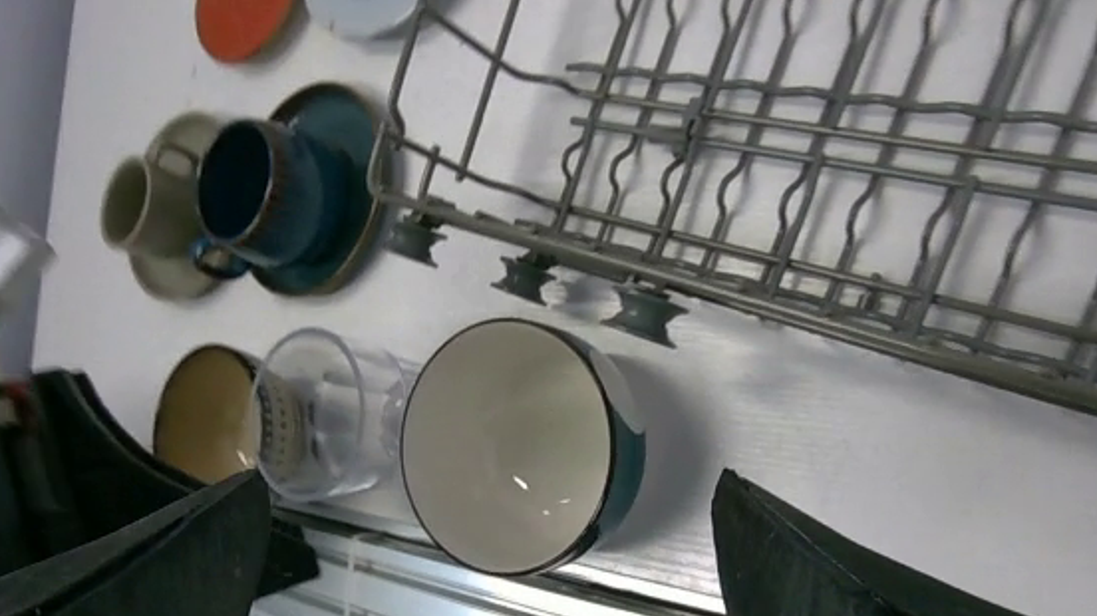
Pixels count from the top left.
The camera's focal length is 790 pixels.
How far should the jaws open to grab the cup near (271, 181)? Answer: 9.2 cm
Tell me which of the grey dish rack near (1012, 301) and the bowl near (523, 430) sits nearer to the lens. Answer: the grey dish rack
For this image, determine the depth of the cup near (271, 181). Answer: 43.6 cm
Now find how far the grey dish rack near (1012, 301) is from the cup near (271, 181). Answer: 36.4 cm
